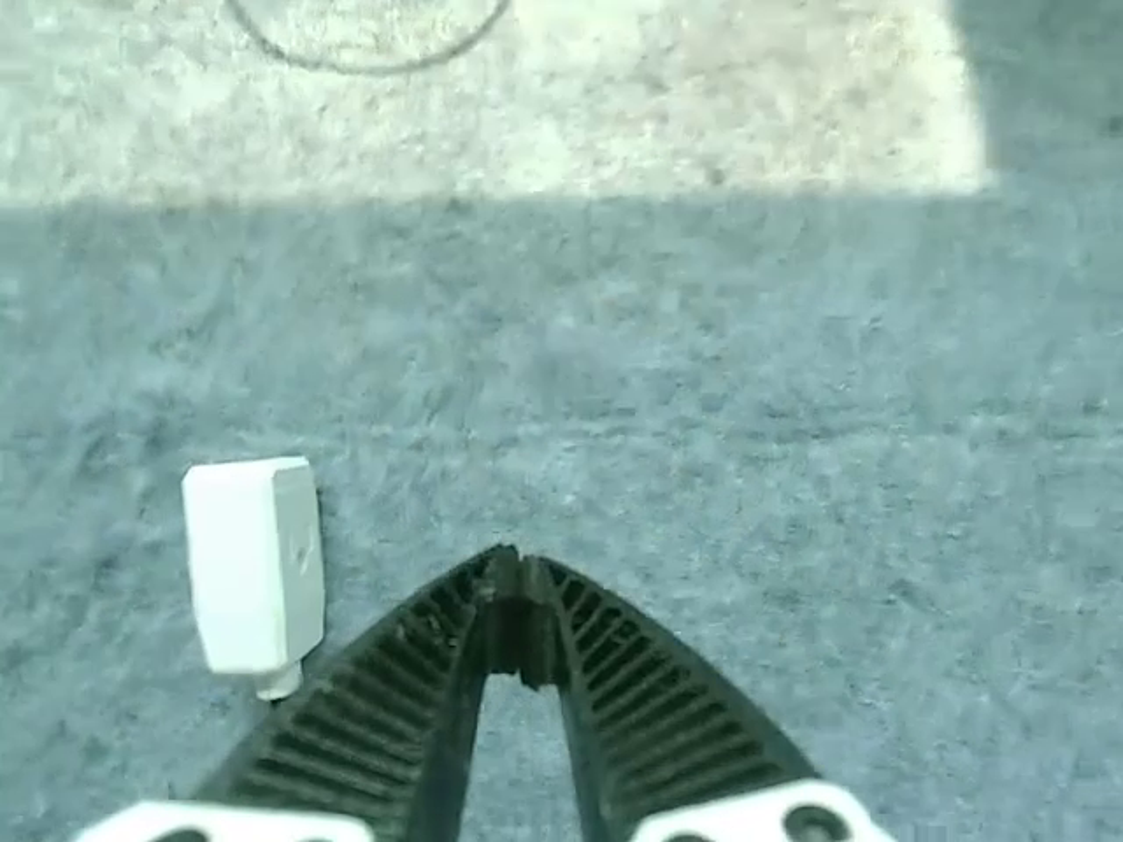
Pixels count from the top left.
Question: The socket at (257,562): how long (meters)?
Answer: Judging from the image, the socket at (257,562) is about 0.058 m long.

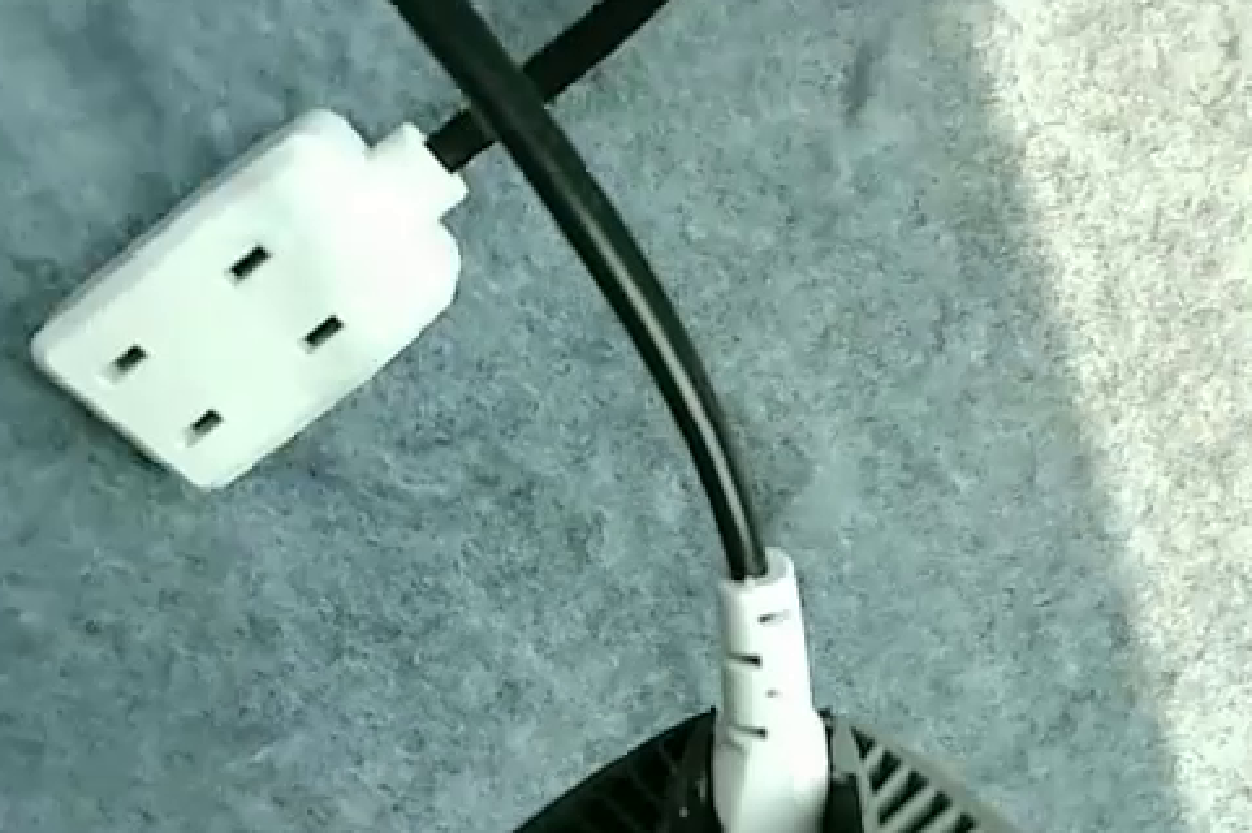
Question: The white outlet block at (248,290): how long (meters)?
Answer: Judging from the image, the white outlet block at (248,290) is about 0.056 m long.

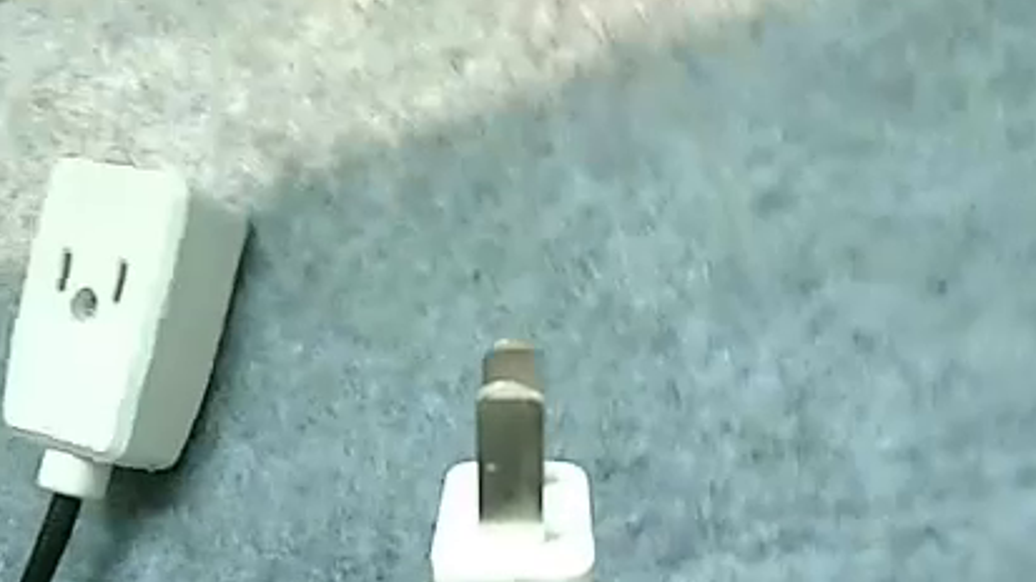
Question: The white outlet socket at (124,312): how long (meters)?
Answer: Judging from the image, the white outlet socket at (124,312) is about 0.057 m long.

